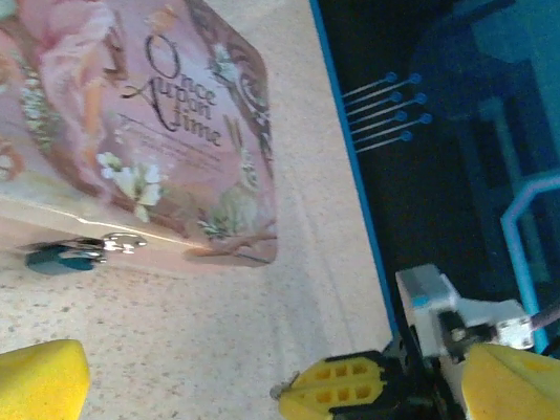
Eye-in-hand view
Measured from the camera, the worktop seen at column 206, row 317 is 0.33 m away.
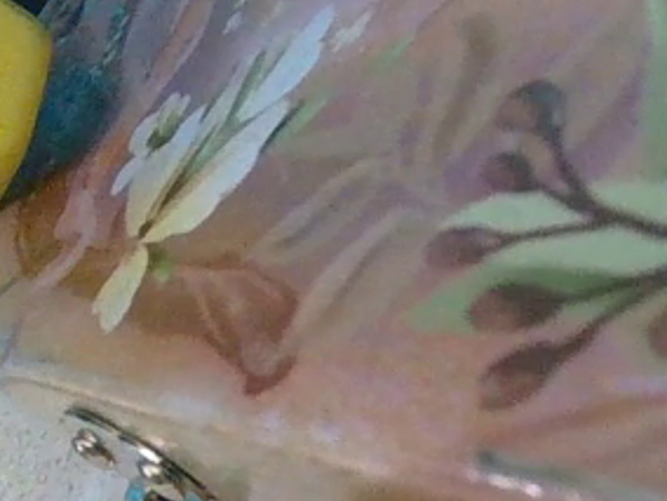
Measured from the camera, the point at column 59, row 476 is 0.28 m away.
